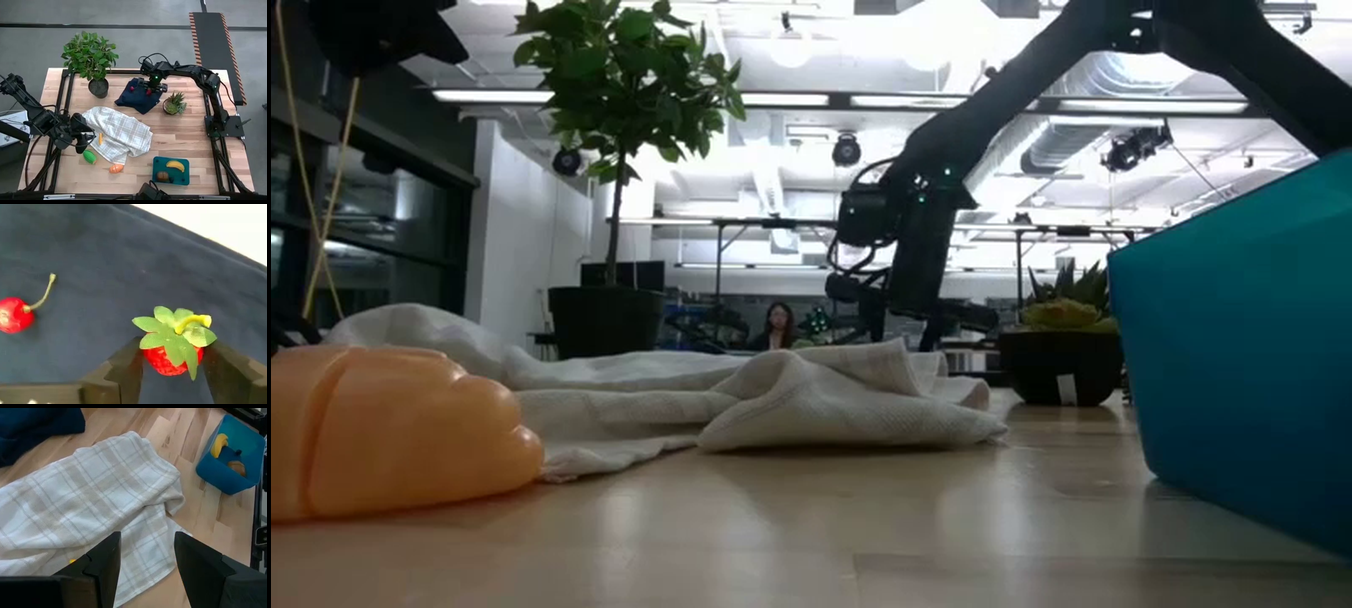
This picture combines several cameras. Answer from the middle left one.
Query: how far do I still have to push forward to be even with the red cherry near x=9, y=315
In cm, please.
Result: 1.6cm
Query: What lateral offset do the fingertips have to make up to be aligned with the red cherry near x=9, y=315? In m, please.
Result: 0.105m left
